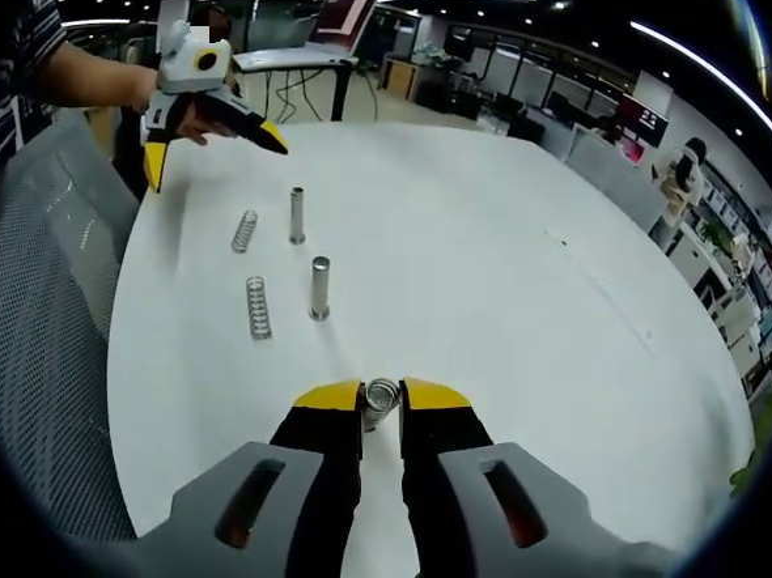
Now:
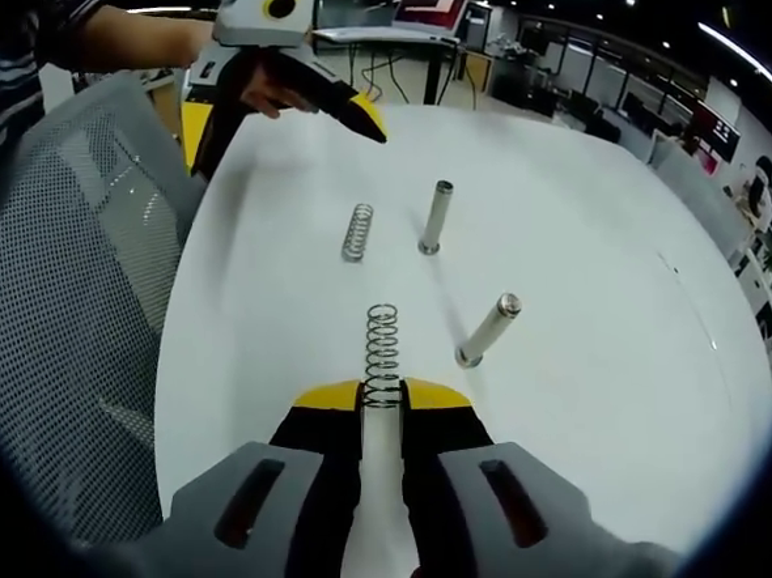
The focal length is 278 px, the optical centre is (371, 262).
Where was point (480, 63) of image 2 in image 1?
[405, 71]
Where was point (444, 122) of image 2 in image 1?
[343, 135]
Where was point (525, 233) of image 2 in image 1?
[391, 223]
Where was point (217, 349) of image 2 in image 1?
[150, 323]
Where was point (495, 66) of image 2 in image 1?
[419, 73]
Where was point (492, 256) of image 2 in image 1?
[355, 243]
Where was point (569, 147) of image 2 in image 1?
[470, 150]
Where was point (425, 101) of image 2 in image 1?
[333, 116]
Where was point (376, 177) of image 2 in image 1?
[269, 189]
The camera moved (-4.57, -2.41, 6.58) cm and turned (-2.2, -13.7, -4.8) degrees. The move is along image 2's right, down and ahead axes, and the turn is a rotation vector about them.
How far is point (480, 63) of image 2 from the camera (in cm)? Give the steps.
In image 1: (405, 71)
Lens distortion: too large to triangulate
Depth by eye ≈ 340.5 cm
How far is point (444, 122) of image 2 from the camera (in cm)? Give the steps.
In image 1: (343, 135)
Lens distortion: too large to triangulate
Depth by eye ≈ 43.1 cm
